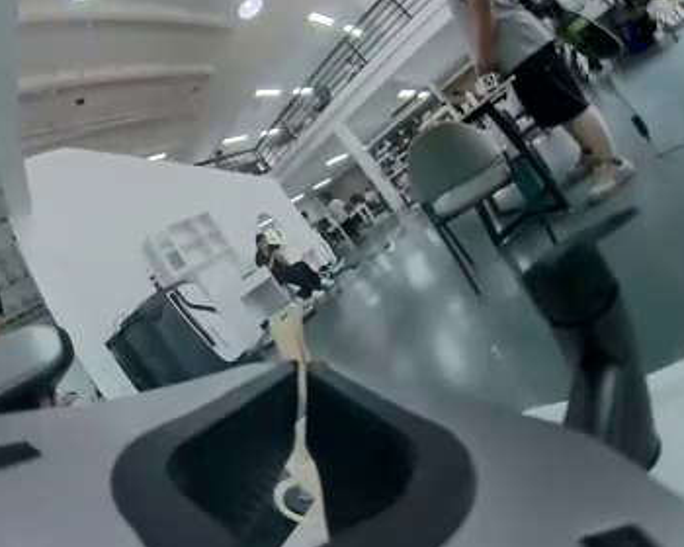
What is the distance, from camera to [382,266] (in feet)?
10.44

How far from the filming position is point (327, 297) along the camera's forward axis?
11.698ft

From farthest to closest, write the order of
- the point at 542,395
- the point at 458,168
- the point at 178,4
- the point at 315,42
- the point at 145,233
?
1. the point at 315,42
2. the point at 178,4
3. the point at 145,233
4. the point at 458,168
5. the point at 542,395

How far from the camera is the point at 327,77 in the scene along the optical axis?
6.16 meters

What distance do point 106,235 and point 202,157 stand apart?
6808 mm

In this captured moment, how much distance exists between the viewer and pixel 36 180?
7.432 feet

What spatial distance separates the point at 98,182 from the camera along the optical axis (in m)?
2.92

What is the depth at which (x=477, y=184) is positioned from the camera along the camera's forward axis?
52.66 inches

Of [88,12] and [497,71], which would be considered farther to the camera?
[88,12]

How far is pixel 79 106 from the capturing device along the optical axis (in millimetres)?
4284

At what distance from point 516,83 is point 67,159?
475.8 centimetres

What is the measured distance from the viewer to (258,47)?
577.0 cm

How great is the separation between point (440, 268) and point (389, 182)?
14.635 feet

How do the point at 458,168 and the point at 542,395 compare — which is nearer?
the point at 542,395

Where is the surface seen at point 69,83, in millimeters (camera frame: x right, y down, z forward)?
(-5366, -3555, 3549)

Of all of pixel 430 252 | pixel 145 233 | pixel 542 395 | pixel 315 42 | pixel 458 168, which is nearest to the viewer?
pixel 542 395

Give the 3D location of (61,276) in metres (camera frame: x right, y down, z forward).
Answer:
(-2.356, 0.130, 1.880)

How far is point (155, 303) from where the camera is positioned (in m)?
2.04

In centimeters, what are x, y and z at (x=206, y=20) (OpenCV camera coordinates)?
(-298.0, -560.2, 462.3)

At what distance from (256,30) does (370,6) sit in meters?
2.96

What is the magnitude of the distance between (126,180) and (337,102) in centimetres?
445.3

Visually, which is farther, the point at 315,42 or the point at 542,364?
the point at 315,42

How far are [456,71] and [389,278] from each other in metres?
6.80
